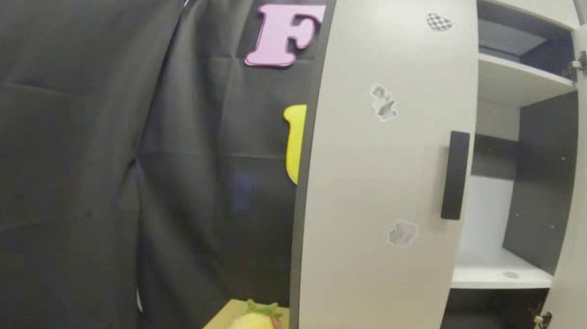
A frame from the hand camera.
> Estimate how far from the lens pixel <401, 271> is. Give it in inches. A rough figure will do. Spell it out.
seventeen inches
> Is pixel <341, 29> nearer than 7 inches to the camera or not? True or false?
false
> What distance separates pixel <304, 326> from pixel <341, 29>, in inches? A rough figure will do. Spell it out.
twenty-two inches
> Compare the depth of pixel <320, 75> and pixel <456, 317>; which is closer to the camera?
pixel <320, 75>
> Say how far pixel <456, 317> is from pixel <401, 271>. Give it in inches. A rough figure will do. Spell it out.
twelve inches
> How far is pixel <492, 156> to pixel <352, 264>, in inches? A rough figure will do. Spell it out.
eighteen inches
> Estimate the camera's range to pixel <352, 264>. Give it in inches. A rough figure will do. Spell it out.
seventeen inches
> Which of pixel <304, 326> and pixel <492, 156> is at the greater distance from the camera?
pixel <492, 156>
